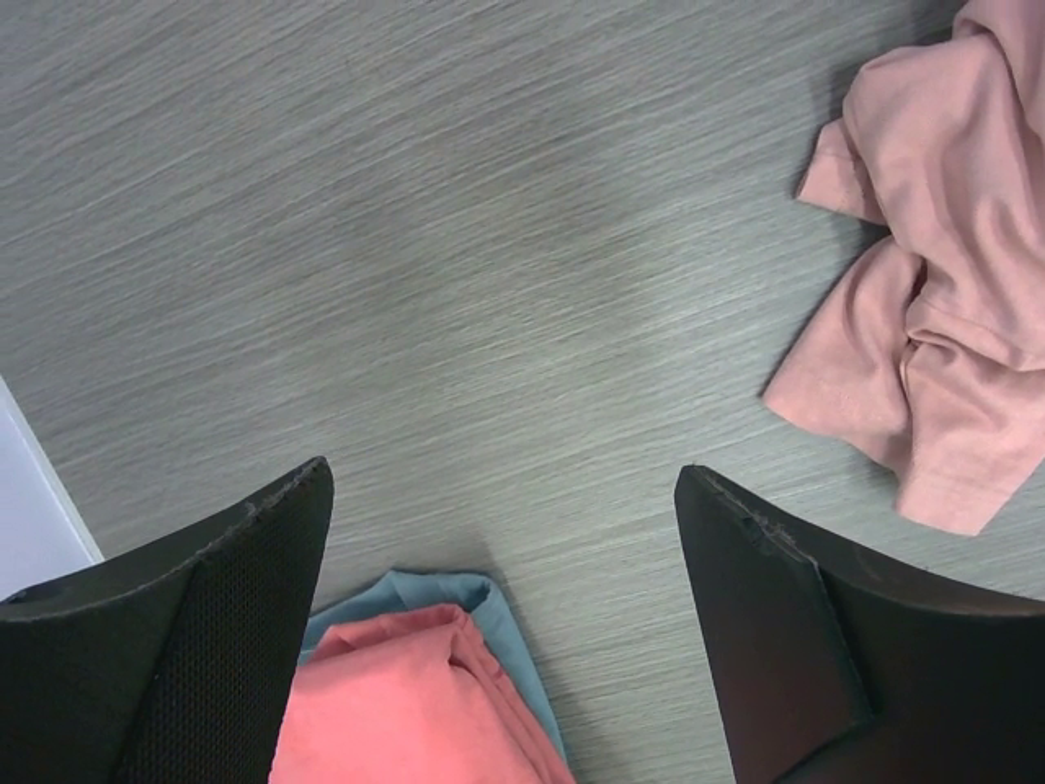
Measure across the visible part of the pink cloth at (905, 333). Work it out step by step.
True size ≈ 19.8 cm
Edge pixels: (905, 48), (905, 515)
Apparent size = 515 - 48 = 467 px
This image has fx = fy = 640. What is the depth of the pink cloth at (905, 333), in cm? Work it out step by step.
Distance from the camera = focal length × true size / apparent size = 640 × 19.8 / 467 = 27.1 cm
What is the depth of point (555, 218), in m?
0.302
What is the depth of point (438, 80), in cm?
29.2
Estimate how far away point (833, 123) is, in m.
0.273
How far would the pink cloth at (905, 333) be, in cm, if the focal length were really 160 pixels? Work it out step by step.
Distance from the camera = focal length × true size / apparent size = 160 × 19.8 / 467 = 6.8 cm
